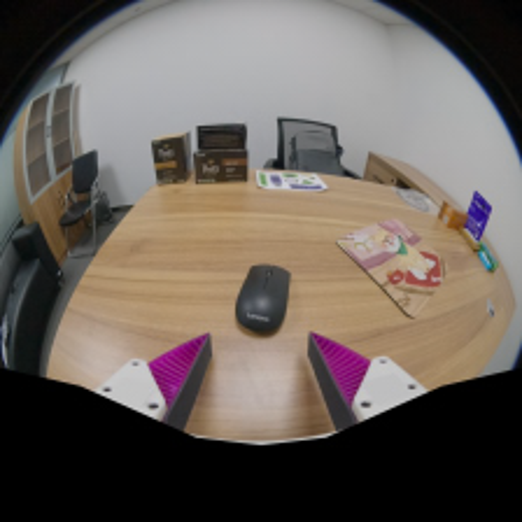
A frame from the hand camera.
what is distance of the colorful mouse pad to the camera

34.6 cm

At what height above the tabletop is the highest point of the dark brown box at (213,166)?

8.8 cm

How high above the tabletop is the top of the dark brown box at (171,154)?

14.0 cm

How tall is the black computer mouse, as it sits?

3.2 cm

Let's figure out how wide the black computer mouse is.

5.7 cm

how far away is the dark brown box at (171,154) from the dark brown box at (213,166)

13.0 cm

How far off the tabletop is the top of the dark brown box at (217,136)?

16.0 cm

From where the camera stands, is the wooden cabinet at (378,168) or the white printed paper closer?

the white printed paper

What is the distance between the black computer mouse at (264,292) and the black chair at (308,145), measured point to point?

115.0 cm

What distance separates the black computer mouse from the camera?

23.5 cm

